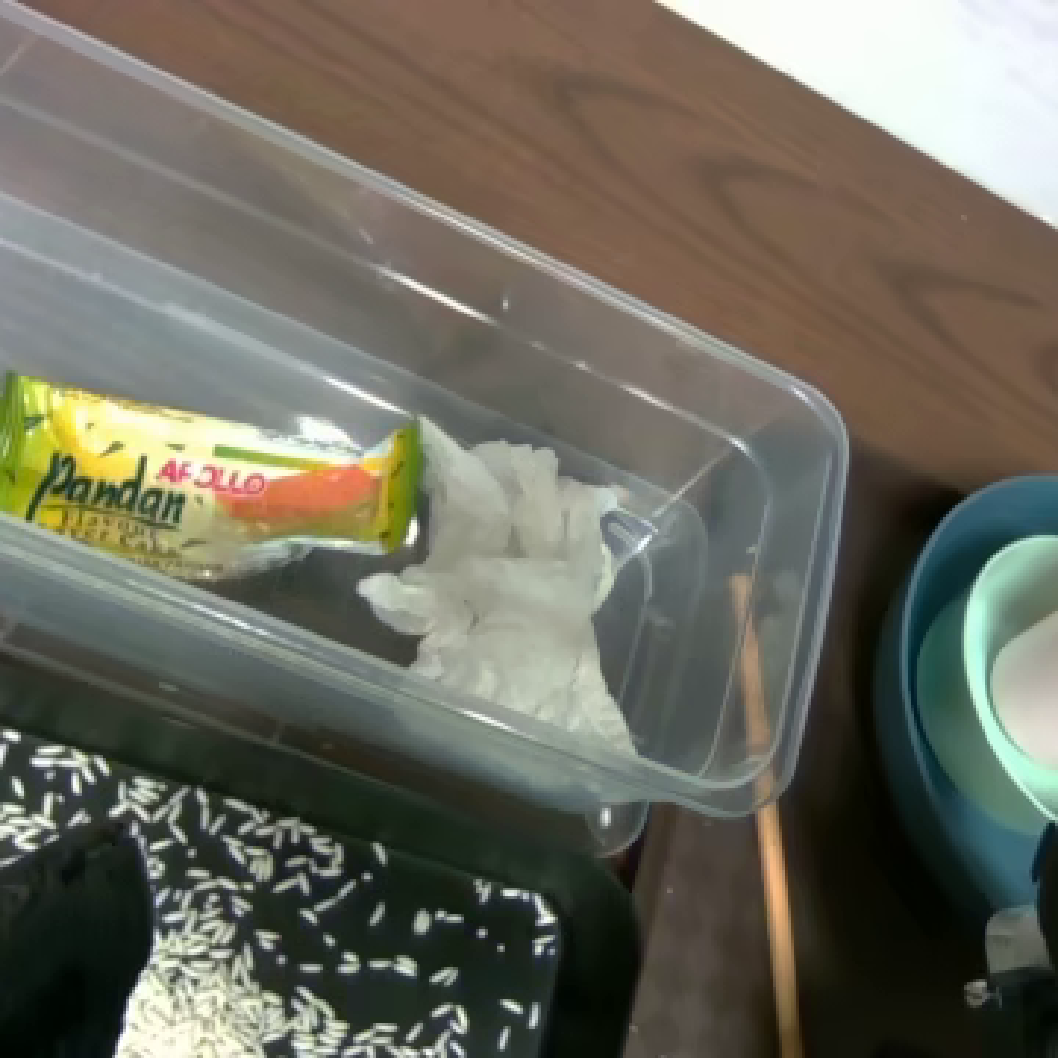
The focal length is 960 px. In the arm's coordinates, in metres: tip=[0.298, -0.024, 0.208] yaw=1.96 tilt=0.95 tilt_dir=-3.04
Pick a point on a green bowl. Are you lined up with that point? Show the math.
Green bowl: pixel (1041, 571)
Going straight down, the gripper lands at: (313, 936)
Error right in the picture ≈ 0.251 m
Error up in the picture ≈ 0.133 m
Picture right, in the arm's axes = (cos(yaw), sin(yaw)) = (cos(1.96), sin(1.96)) = (-0.379, 0.925)
Picture up, in the arm's axes = (-sin(yaw), cos(yaw)) = (-0.925, -0.379)
Move = error right × picture right + error up × picture up = 0.251 × (-0.379, 0.925) + 0.133 × (-0.925, -0.379) = (-0.218, 0.182) m
Target = tip + move = (0.298, -0.024) + (-0.218, 0.182) = (0.080, 0.158) m
Length of the move = √((-0.218)² + 0.182²) = 0.284 m
Lined up (within 0.02 m)? 0.284 ≥ 0.02, so no
